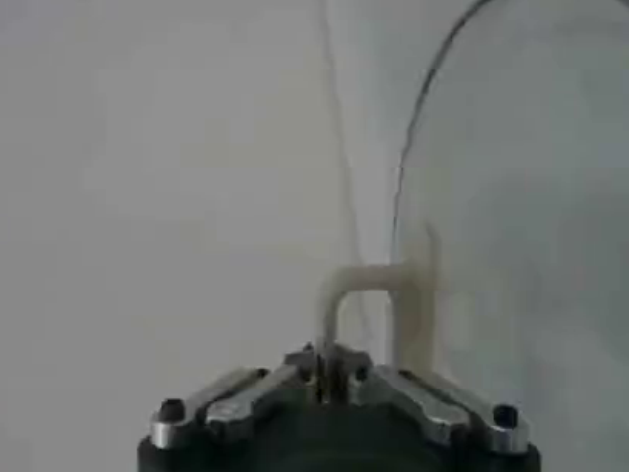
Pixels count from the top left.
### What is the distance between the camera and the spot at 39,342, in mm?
The spot at 39,342 sits about 560 millimetres away.

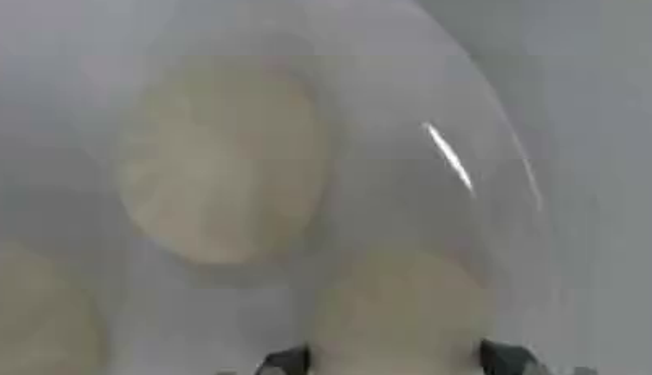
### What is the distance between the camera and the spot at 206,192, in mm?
The spot at 206,192 sits about 219 millimetres away.

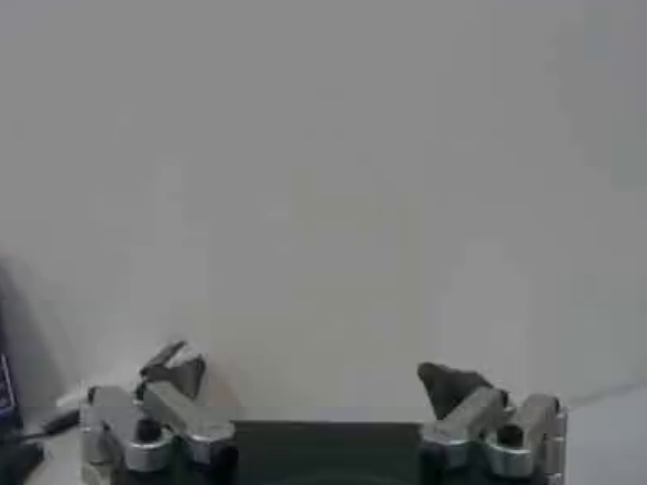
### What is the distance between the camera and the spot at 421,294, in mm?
The spot at 421,294 sits about 673 millimetres away.

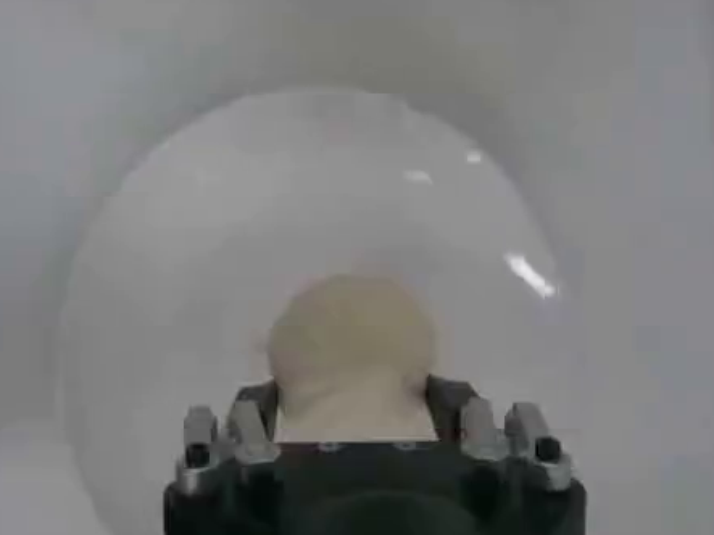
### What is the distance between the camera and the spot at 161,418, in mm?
The spot at 161,418 sits about 284 millimetres away.

